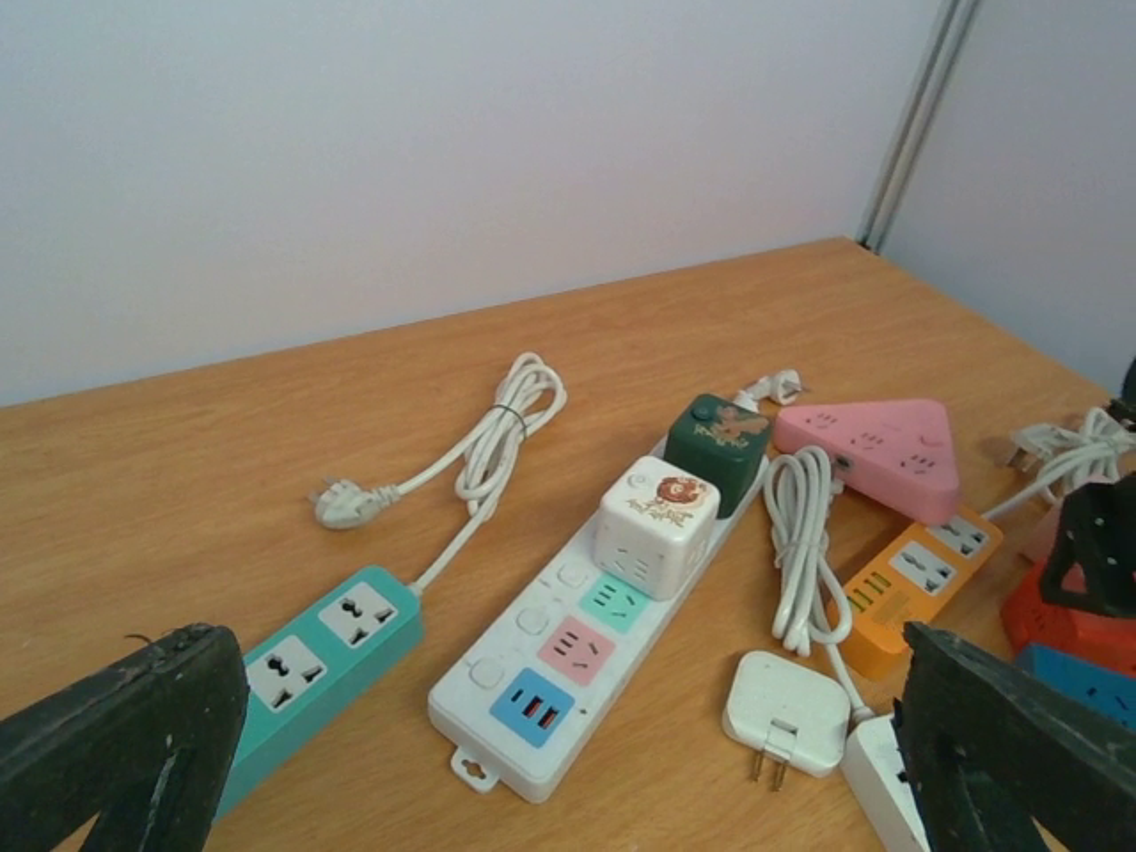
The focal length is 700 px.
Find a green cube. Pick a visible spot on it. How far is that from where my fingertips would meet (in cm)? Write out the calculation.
Where the fingertips would meet: at (567, 667), depth ≈ 9.5 cm
Green cube: at (716, 444), depth ≈ 44.6 cm
Ahead = object depth - fingertip depth = 44.6 - 9.5 = 35.1 cm
Right of the fingertips ≈ 9.8 cm
Down from the fingertips ≈ -1.9 cm
Distance = √(ahead² + right² + down²) = √(35.1² + 9.8² + (-1.9)²) = 36.5 cm
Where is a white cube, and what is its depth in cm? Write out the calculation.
Position in the image: (657, 524)
Edges: (627, 580), (682, 471)
Apparent span = √((682 - 627)² + (580 - 471)²) = 122 px
True span ≈ 7.4 cm
Distance from the camera = focal length · true span / apparent span = 700 · 7.4 / 122 = 42.5 cm
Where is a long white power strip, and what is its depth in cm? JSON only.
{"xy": [568, 666], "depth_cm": 38.3}
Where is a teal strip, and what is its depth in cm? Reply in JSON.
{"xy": [320, 666], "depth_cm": 37.3}
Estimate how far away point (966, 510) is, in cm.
49.9
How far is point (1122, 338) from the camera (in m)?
0.697
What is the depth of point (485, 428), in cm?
52.1
